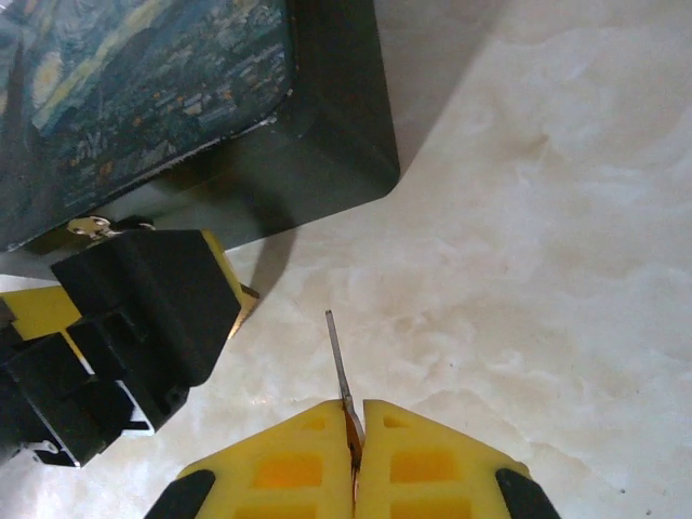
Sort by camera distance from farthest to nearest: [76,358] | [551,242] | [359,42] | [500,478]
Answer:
1. [359,42]
2. [551,242]
3. [76,358]
4. [500,478]

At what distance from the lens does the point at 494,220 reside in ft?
0.57

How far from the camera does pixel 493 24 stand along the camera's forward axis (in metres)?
0.19

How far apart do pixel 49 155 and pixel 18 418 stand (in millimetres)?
125

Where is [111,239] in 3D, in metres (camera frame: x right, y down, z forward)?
(-0.077, -0.007, 0.137)

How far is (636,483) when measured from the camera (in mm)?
135

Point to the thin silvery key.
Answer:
(338,362)

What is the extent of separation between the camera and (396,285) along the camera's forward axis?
7.51 inches

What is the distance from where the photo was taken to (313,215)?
0.21 m

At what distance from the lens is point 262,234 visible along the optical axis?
0.737 feet

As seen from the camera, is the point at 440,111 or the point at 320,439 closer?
the point at 320,439

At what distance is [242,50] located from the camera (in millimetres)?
140

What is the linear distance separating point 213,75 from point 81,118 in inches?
3.49

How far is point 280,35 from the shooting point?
5.18 inches

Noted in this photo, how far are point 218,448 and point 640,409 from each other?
0.640ft

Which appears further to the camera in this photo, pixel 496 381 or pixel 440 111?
pixel 440 111

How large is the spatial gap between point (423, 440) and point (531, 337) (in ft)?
0.34

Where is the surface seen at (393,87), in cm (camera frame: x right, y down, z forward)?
(2.3, -8.7, 21.2)
